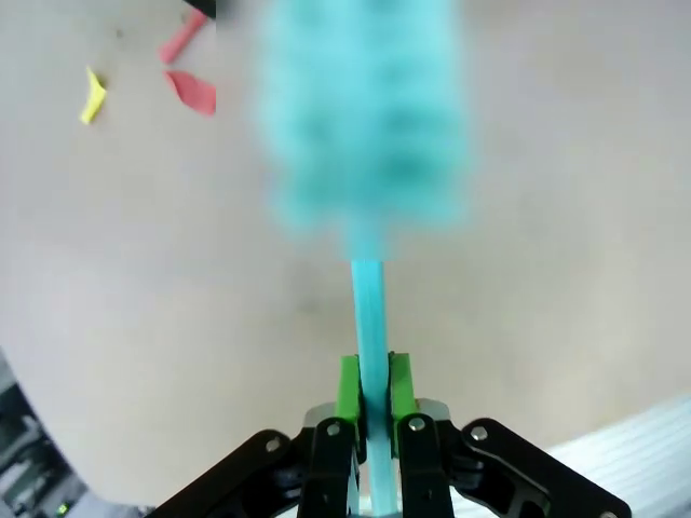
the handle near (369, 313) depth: 12.9 cm
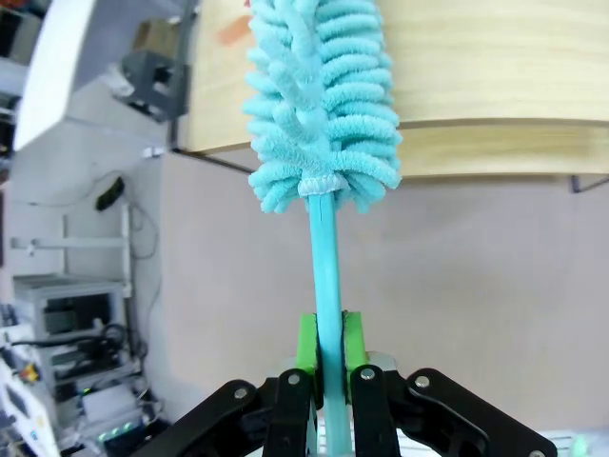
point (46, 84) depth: 108.6 cm
